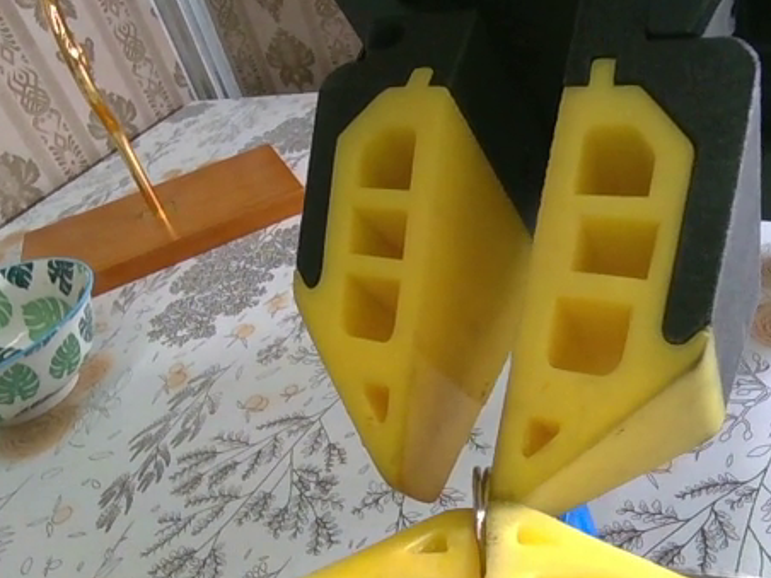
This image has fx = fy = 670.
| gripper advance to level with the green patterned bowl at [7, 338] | 28.5 centimetres |
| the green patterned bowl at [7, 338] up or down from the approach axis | down |
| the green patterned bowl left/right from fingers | left by 29.1 centimetres |
